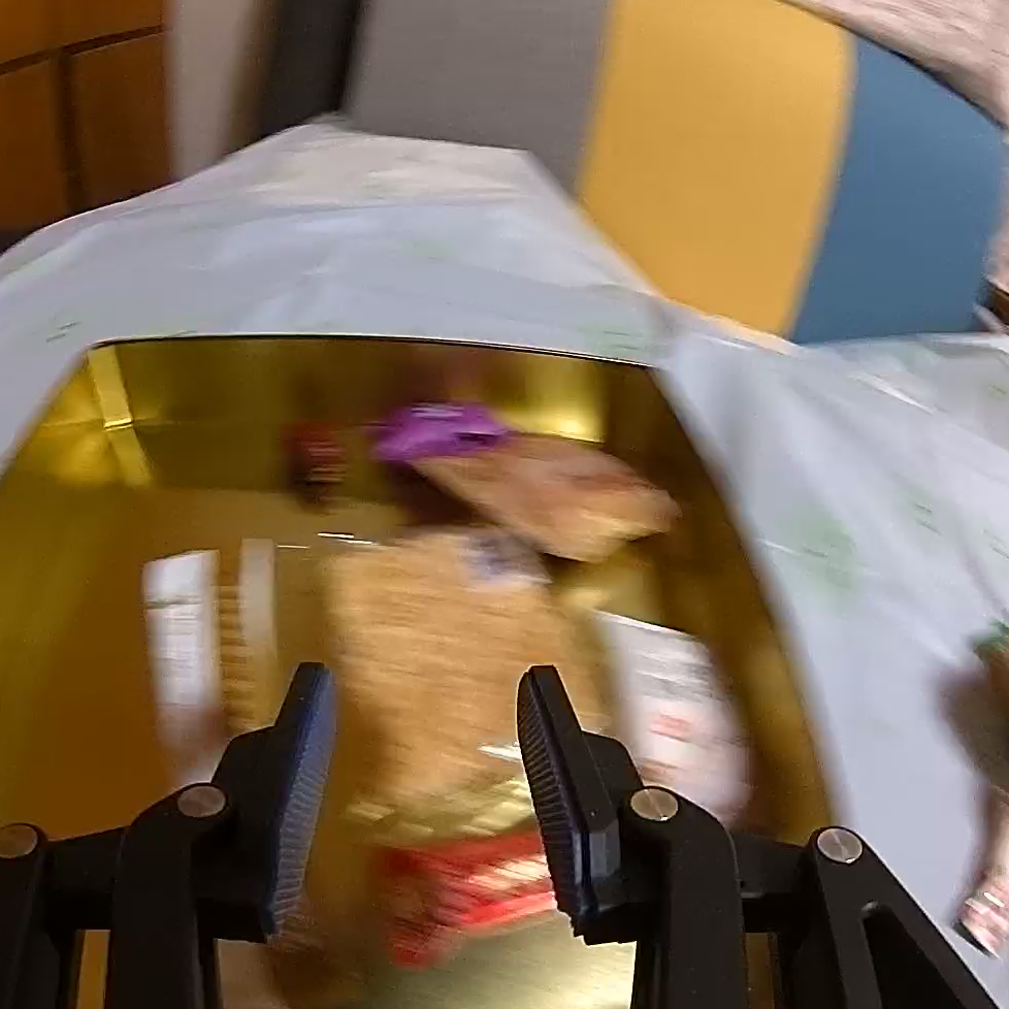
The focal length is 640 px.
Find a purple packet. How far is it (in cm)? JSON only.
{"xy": [425, 429], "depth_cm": 26.1}
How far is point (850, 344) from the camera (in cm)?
84.0
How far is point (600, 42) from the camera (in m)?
0.712
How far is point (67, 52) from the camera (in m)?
0.734
